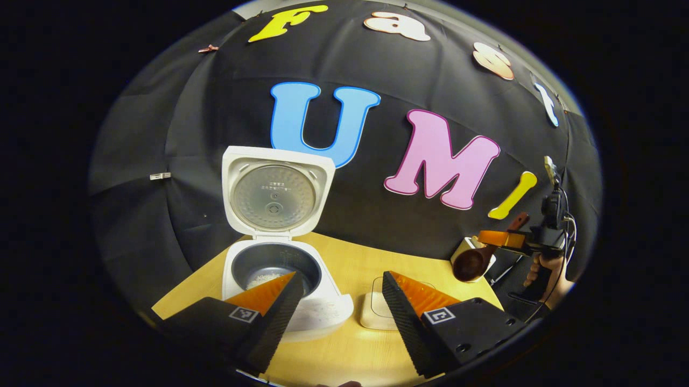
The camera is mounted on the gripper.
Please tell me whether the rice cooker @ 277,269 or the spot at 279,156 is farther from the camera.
The rice cooker @ 277,269
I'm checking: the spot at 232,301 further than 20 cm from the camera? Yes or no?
No
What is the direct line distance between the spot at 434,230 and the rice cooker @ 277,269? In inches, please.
23.3 in
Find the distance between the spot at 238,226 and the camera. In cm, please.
36.6 cm
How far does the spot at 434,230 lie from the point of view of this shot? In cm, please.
61.9 cm
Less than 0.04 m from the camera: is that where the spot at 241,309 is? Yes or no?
No
